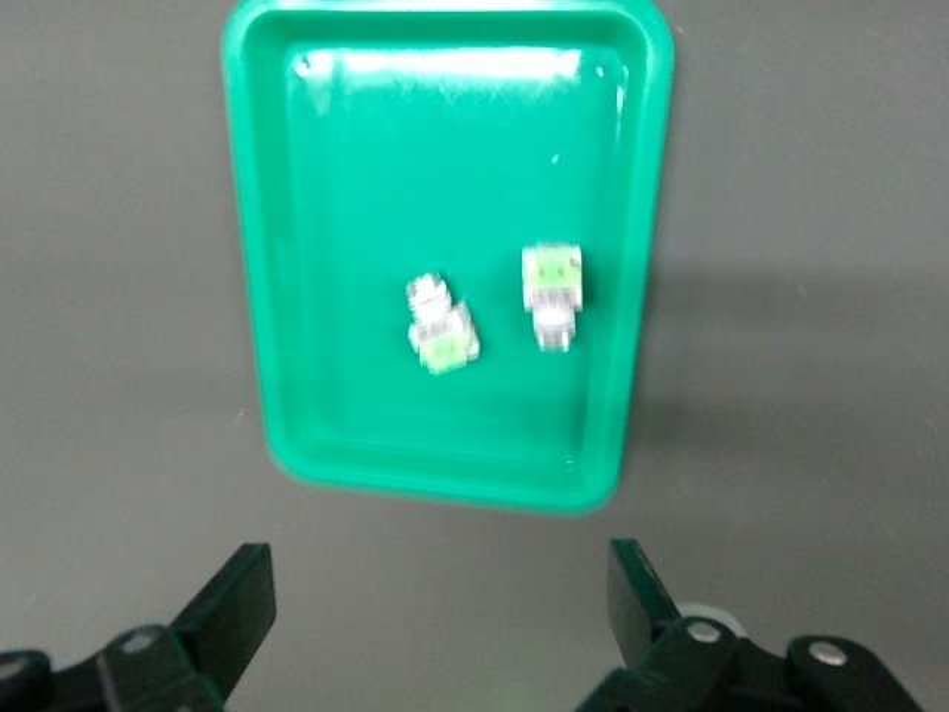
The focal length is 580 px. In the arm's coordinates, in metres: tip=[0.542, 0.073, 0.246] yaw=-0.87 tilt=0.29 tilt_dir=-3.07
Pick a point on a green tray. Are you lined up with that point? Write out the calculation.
Green tray: at (417, 137)
Spot straight below the gripper: (526, 335)
Error right in the picture ~ -0.071 m
Error up in the picture ~ 0.133 m
Picture right, in the arm's axes = (cos(yaw), sin(yaw)) = (cos(-0.87), sin(-0.87)) = (0.645, -0.764)
Picture up, in the arm's axes = (-sin(yaw), cos(yaw)) = (0.764, 0.645)
Move = error right * picture right + error up * picture up = -0.071 * (0.645, -0.764) + 0.133 * (0.764, 0.645) = (0.056, 0.140) m
Target = tip + move = (0.542, 0.073) + (0.056, 0.140) = (0.598, 0.213) m
Length of the move = sqrt(0.056**2 + 0.140**2) = 0.151 m
Lined up (within 0.02 m)? 0.151 >= 0.02, so no
